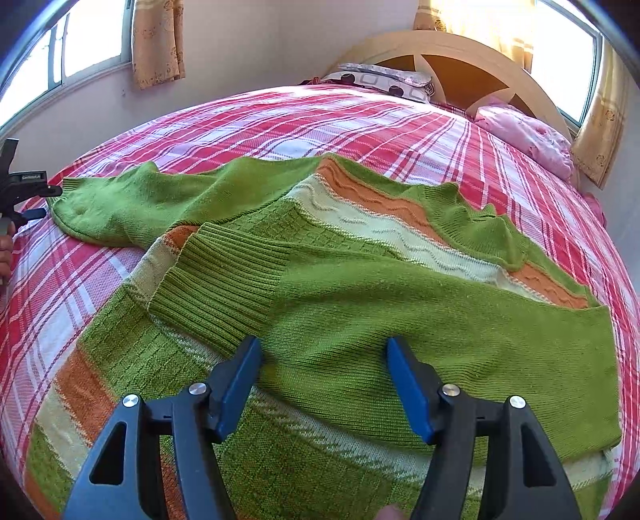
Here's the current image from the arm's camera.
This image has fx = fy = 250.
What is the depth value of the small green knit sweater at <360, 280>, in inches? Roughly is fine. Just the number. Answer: 5
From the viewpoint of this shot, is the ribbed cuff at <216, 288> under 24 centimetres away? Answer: yes
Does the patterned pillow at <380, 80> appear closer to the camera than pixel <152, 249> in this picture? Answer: no
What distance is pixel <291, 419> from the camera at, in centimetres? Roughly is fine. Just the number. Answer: 9
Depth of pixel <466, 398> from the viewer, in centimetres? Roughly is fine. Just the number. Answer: 6
